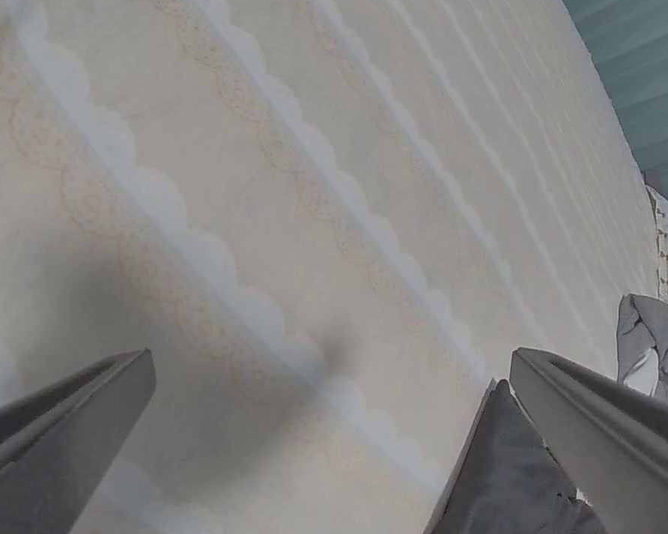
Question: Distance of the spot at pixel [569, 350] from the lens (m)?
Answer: 0.369 m

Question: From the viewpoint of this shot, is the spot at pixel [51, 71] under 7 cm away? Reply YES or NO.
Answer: NO

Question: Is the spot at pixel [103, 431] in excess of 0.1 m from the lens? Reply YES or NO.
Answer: NO

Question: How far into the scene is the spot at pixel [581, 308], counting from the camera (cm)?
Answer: 41.1 cm

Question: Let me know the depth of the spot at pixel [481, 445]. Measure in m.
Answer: 0.230 m

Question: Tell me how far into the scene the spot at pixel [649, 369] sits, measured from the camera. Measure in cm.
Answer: 49.9 cm

